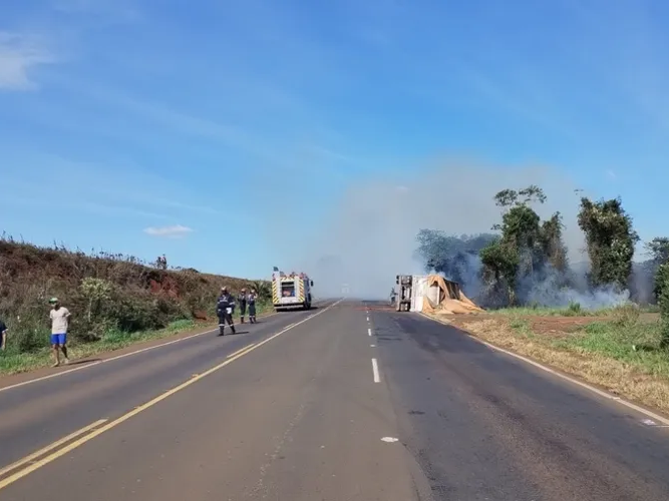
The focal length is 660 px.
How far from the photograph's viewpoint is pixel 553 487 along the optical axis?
6.27 m

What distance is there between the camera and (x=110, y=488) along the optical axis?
640 cm

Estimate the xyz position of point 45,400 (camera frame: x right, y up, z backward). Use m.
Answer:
(-5.13, -2.68, -12.32)

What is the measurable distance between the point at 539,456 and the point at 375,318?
3414 centimetres

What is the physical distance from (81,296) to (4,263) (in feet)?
26.3

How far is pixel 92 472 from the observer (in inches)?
275

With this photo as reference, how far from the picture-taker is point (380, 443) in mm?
8222

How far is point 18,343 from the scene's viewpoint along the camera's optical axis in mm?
24921

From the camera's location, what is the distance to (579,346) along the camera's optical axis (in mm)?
20584

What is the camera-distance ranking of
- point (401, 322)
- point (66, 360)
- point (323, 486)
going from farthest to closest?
point (401, 322) → point (66, 360) → point (323, 486)

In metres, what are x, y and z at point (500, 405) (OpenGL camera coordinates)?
(2.76, -2.57, -10.84)

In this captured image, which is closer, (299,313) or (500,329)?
(500,329)

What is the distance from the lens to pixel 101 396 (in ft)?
41.2

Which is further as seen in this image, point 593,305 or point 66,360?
point 593,305

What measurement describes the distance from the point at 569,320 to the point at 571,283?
29.7 m

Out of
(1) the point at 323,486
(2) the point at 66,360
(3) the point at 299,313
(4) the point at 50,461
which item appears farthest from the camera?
(3) the point at 299,313

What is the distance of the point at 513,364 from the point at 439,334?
1089cm

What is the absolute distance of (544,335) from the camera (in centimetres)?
2595

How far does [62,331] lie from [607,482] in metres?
16.4

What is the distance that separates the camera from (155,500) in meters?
6.03

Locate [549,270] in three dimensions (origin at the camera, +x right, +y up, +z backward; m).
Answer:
(20.51, -1.88, -62.09)

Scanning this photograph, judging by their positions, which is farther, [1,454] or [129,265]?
[129,265]

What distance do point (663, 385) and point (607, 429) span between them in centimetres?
435
